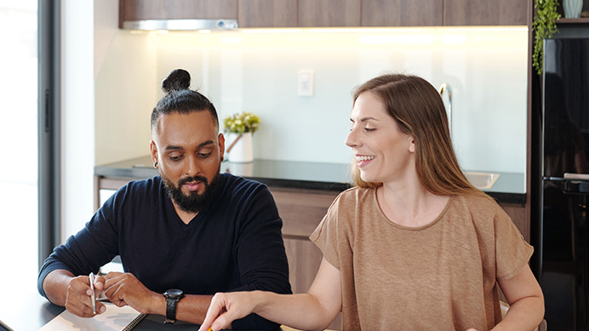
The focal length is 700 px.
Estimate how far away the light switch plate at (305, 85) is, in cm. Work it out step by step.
Endpoints: (305, 69), (305, 97)
Physical span ≈ 14.6 cm
Span in the image = 97 - 69 = 28 px
Distance = focal length * physical span / span in the image = 700 * 14.6 / 28 = 365.0 cm
